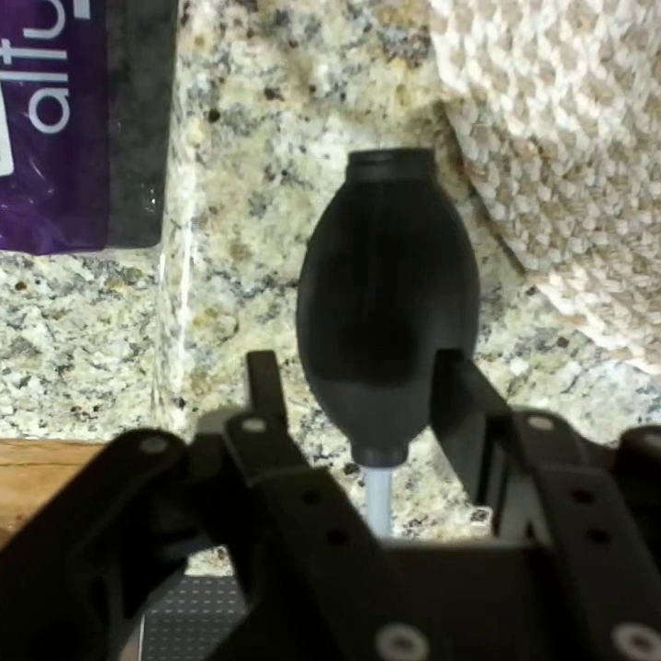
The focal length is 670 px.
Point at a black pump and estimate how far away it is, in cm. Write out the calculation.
Pixel: (388, 284)
Edges: (297, 340), (476, 340)
Size in the image = 476 - 297 = 179 px
True size: about 5.0 cm
Depth = focal length * true size / size in the image = 670 * 5.0 / 179 = 18.7 cm
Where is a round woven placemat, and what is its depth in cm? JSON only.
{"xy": [649, 184], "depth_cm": 24.6}
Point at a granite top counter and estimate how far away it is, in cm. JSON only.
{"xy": [228, 302], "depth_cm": 24.6}
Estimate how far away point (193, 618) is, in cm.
152.5
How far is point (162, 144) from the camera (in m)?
0.322
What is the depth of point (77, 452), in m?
1.350
